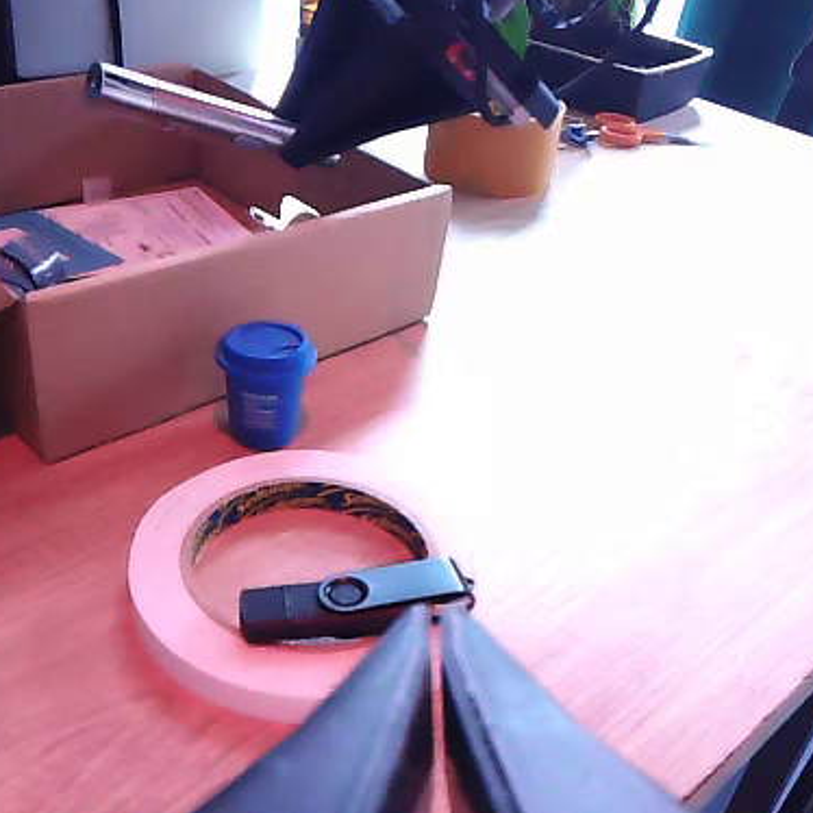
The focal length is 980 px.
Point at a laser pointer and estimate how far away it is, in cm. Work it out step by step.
Pixel: (183, 101)
Opposite edges: (87, 75), (291, 136)
Size in the image = √((291 - 87)² + (136 - 75)²) = 213 px
Real size ≈ 8.3 cm
Distance = focal length × real size / size in the image = 980 × 8.3 / 213 = 38.2 cm
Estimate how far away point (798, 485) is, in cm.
40.3
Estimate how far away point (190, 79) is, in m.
0.56
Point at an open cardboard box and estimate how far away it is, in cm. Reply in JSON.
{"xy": [233, 294], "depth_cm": 37.6}
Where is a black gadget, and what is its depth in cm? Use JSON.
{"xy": [351, 594], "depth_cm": 29.1}
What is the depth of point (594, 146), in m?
0.74
